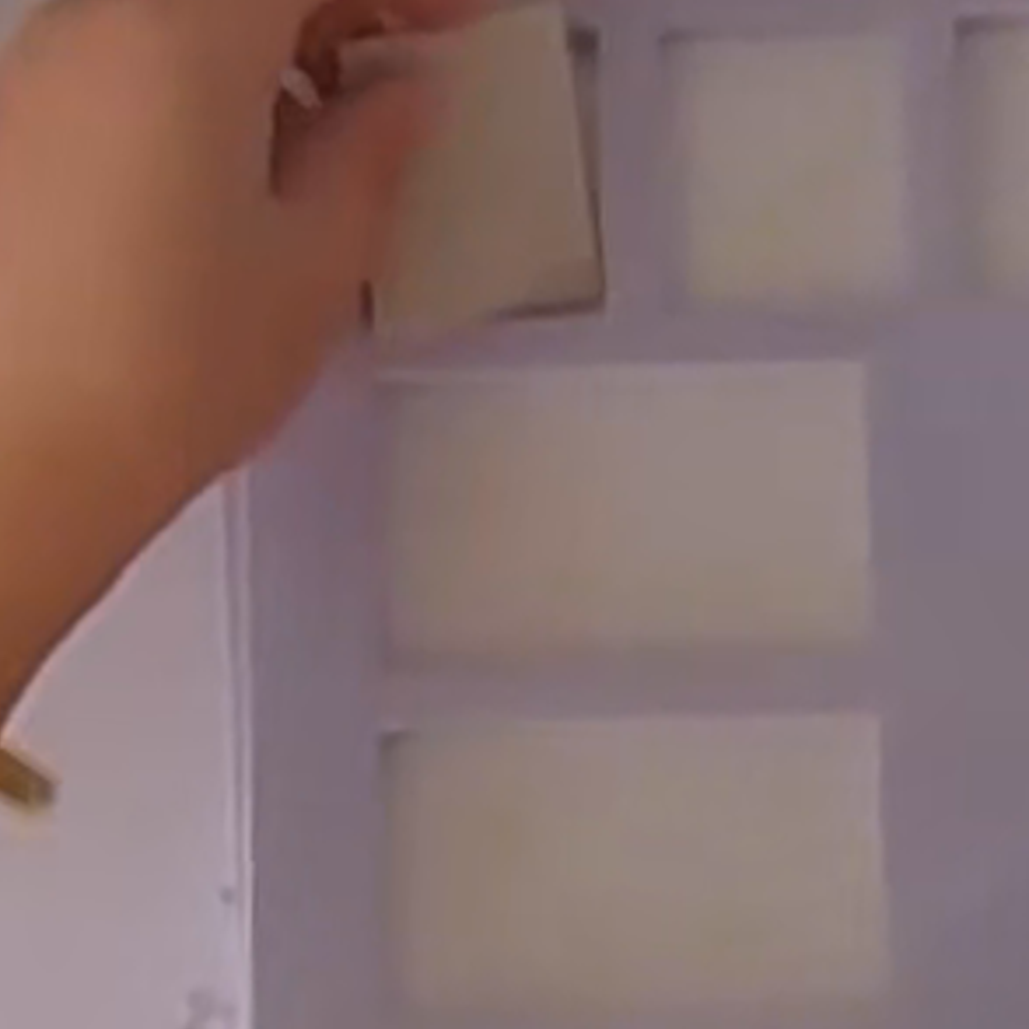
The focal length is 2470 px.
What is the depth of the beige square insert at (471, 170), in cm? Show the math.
Edge pixels: (451, 28), (487, 323)
Physical size ~ 5.4 cm
Apparent size = sqrt((487 - 451)**2 + (323 - 28)**2) = 297 px
Depth = focal length * physical size / apparent size = 2470 * 5.4 / 297 = 44.9 cm
